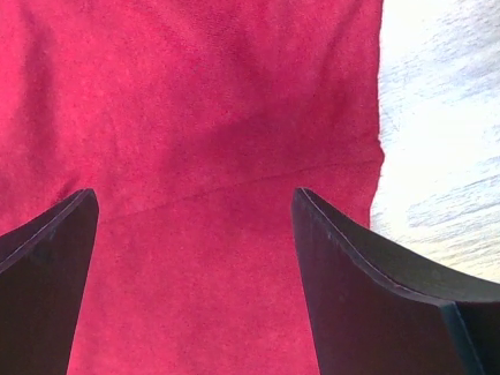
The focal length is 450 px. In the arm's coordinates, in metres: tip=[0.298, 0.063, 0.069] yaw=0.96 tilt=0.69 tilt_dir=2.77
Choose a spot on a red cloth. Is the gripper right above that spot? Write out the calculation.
Red cloth: pixel (150, 34)
Going straight down, the gripper lands at: (220, 160)
Error right in the picture ≈ -0.029 m
Error up in the picture ≈ 0.055 m
Picture right, in the arm's axes = (cos(yaw), sin(yaw)) = (cos(0.96), sin(0.96)) = (0.574, 0.819)
Picture up, in the arm's axes = (-sin(yaw), cos(yaw)) = (-0.819, 0.574)
Move = error right × picture right + error up × picture up = -0.029 × (0.574, 0.819) + 0.055 × (-0.819, 0.574) = (-0.062, 0.008) m
Target = tip + move = (0.298, 0.063) + (-0.062, 0.008) = (0.236, 0.071) m
Distance to move = √((-0.062)² + 0.008²) = 0.063 m
Lined up (within 0.02 m)? 0.063 ≥ 0.02, so no
